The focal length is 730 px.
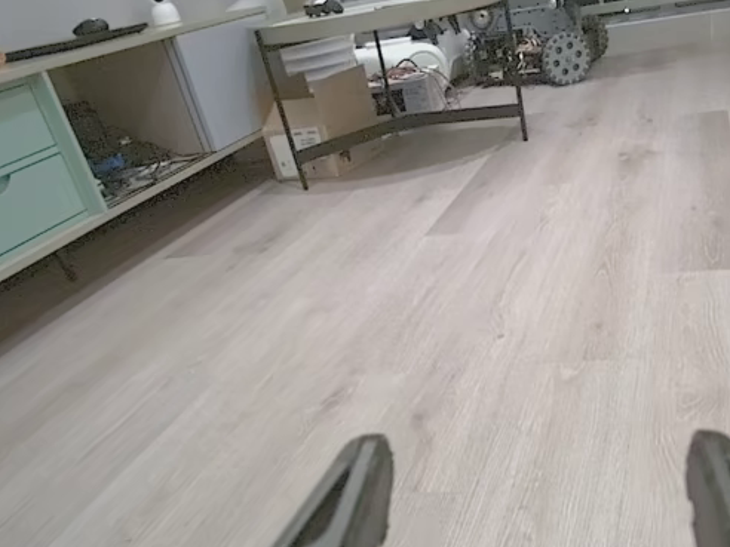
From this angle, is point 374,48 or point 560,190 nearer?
point 560,190

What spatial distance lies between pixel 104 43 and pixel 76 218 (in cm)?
48.2

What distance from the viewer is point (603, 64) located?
11.038 ft

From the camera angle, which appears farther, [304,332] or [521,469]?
[304,332]

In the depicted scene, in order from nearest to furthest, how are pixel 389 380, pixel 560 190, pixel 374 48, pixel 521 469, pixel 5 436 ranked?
1. pixel 521 469
2. pixel 389 380
3. pixel 5 436
4. pixel 560 190
5. pixel 374 48

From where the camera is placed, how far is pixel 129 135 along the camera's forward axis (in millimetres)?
2432

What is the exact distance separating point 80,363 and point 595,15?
280.1 cm

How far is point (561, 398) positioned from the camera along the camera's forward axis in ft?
3.344

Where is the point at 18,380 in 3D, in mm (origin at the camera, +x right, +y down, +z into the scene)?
(-656, 214, 1604)

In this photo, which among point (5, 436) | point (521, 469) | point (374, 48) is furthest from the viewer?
point (374, 48)

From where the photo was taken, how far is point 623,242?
1.471 metres

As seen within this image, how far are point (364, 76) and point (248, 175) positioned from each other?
550 millimetres

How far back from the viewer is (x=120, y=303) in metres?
1.878

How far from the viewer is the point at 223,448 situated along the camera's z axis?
114.7 centimetres

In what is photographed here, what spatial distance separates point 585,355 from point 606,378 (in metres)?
0.078

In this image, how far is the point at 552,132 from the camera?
2.445 meters

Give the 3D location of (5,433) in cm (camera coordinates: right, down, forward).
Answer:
(-59.6, 27.8, 139.7)

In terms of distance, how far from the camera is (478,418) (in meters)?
1.028

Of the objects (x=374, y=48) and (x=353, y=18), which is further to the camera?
(x=374, y=48)

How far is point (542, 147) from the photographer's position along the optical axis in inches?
90.43

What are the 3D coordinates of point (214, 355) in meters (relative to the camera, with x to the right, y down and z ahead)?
(-0.268, 0.155, 1.459)

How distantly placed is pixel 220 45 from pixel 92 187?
26.79 inches

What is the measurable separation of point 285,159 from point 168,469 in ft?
5.065
